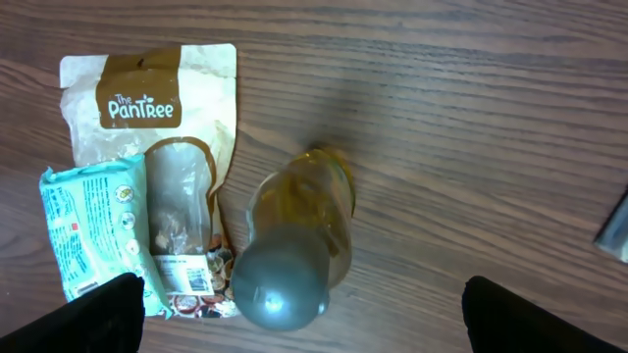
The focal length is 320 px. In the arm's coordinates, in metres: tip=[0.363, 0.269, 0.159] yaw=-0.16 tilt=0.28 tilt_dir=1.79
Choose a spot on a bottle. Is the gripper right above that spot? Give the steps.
Bottle: pixel (292, 264)
Going straight down, the gripper lands at: (310, 288)
Error right in the image ≈ -0.006 m
Error up in the image ≈ 0.007 m
Image right, in the arm's axes = (cos(yaw), sin(yaw)) = (cos(-0.16), sin(-0.16)) = (0.987, -0.159)
Image up, in the arm's axes = (-sin(yaw), cos(yaw)) = (0.159, 0.987)
Move = error right * image right + error up * image up = -0.006 * (0.987, -0.159) + 0.007 * (0.159, 0.987) = (-0.005, 0.008) m
New position = tip + move = (0.363, 0.269) + (-0.005, 0.008) = (0.358, 0.277) m
Distance to move = sqrt((-0.005)^2 + 0.008^2) = 0.009 m
Lined up (within 0.02 m)? 0.009 < 0.02, so yes
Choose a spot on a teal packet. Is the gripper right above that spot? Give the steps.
Teal packet: pixel (94, 194)
Going straight down, the gripper lands at: (310, 288)
Error right in the image ≈ -0.168 m
Error up in the image ≈ -0.001 m
Image right, in the arm's axes = (cos(yaw), sin(yaw)) = (cos(-0.16), sin(-0.16)) = (0.987, -0.159)
Image up, in the arm's axes = (-sin(yaw), cos(yaw)) = (0.159, 0.987)
Move = error right * image right + error up * image up = -0.168 * (0.987, -0.159) + (-0.001) * (0.159, 0.987) = (-0.166, 0.026) m
New position = tip + move = (0.363, 0.269) + (-0.166, 0.026) = (0.197, 0.295) m
Distance to move = sqrt((-0.166)^2 + 0.026^2) = 0.168 m
Lined up (within 0.02 m)? 0.168 >= 0.02, so no
